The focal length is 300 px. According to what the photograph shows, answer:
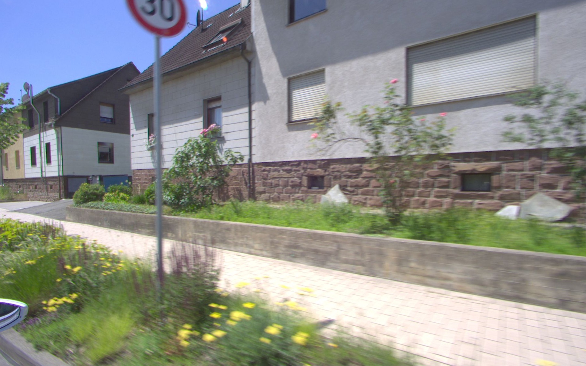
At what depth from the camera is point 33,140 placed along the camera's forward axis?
24020mm

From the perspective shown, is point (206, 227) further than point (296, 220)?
Yes

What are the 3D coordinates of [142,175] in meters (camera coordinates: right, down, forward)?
(-7.07, -0.58, 13.99)

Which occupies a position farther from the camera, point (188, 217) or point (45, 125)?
point (45, 125)

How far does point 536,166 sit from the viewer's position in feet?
17.7

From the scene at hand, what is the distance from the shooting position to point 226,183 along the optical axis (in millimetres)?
9643

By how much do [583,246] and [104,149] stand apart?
99.4 feet

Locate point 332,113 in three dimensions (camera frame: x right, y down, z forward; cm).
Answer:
(65, -121, 499)

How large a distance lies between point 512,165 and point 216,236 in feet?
19.9

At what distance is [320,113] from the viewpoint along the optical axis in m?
4.99

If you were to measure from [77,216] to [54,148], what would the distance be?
1319 cm

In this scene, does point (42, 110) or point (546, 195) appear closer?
point (546, 195)

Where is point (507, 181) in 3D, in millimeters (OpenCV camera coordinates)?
(4053, -135, 5680)

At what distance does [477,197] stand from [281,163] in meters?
5.06

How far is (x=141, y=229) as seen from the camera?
28.2ft

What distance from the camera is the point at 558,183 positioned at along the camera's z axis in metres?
5.24

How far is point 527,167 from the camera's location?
550 cm

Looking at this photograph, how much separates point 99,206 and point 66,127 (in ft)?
43.3

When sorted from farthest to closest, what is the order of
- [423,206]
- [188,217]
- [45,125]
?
1. [45,125]
2. [188,217]
3. [423,206]

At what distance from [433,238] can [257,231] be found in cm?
314

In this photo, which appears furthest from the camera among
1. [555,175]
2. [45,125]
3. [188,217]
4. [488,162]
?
[45,125]

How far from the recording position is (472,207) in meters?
6.01

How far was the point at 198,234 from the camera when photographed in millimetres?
6976
